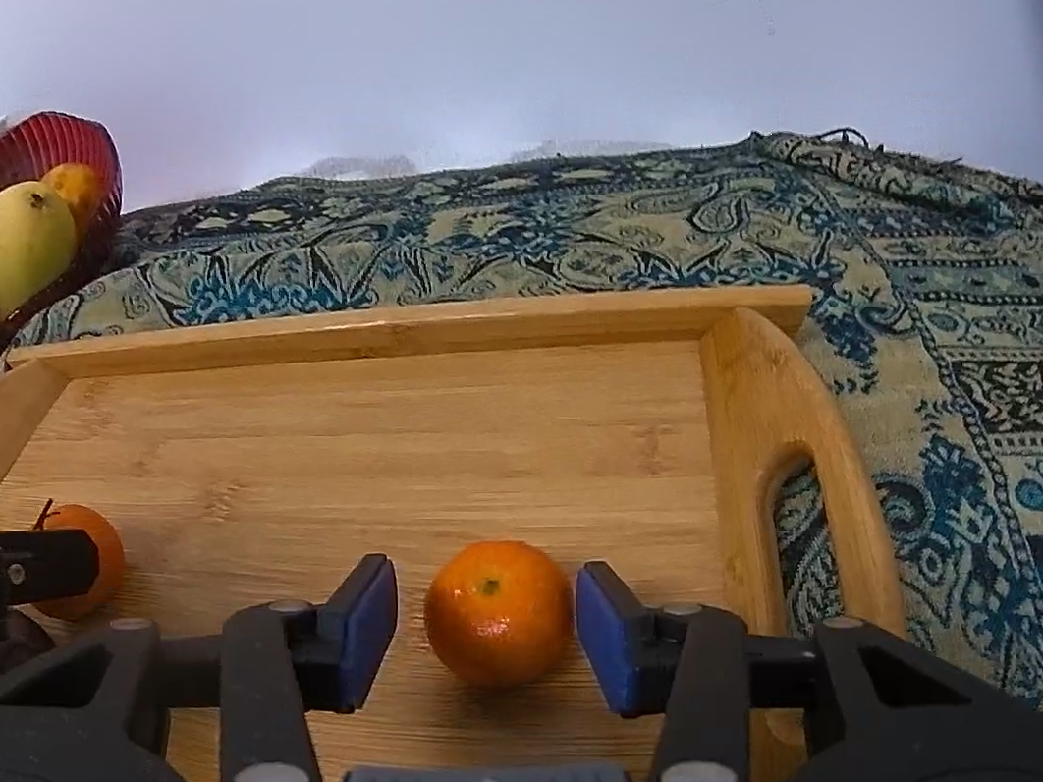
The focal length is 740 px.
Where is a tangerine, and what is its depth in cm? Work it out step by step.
Pixel: (499, 604)
Endpoints: (494, 541), (501, 687)
Size in pixels = sqrt((501 - 494)^2 + (687 - 541)^2) = 146 px
Real size: about 3.6 cm
Depth = focal length * real size / size in pixels = 740 * 3.6 / 146 = 18.2 cm
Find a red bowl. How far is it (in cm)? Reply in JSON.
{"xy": [25, 152], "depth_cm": 49.4}
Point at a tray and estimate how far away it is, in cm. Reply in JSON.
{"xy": [635, 431], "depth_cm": 23.9}
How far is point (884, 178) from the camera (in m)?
0.372
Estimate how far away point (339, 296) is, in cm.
35.4
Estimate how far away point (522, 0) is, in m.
0.483
